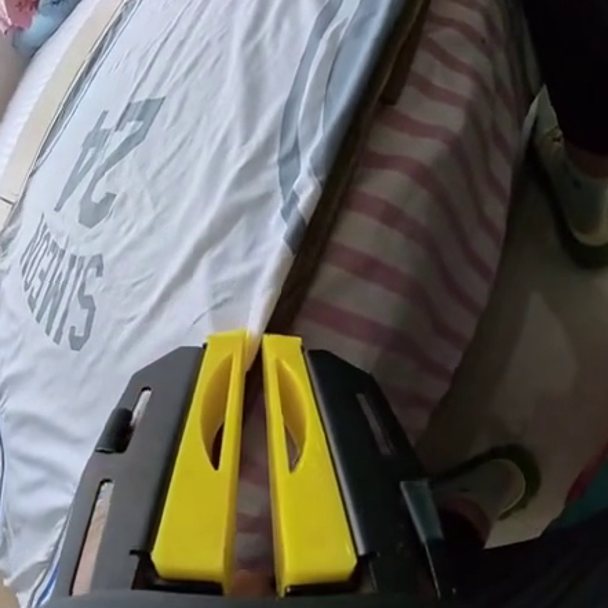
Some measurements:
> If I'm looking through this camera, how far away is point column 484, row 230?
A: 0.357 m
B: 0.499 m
B
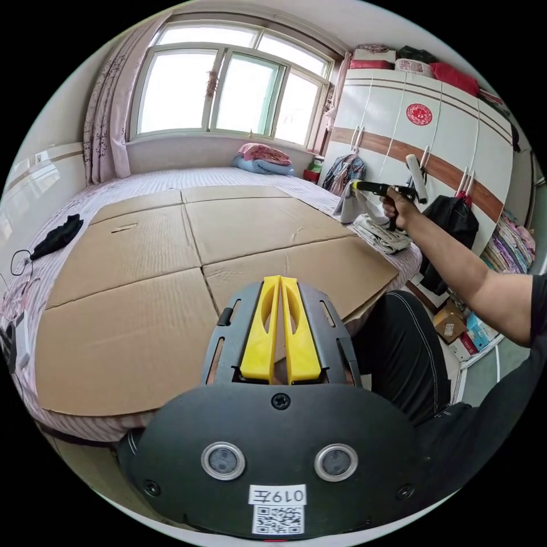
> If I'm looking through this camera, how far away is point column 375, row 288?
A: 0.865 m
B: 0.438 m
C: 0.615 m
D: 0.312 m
C
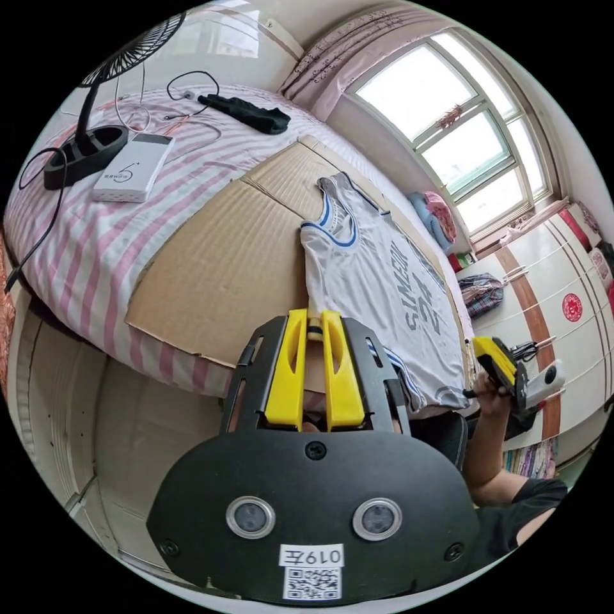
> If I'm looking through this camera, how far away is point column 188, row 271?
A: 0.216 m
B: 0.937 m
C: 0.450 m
A
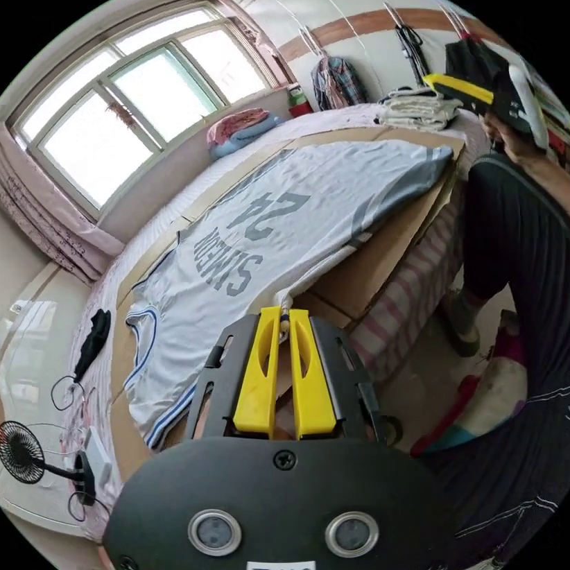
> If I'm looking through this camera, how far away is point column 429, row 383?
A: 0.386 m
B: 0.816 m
B
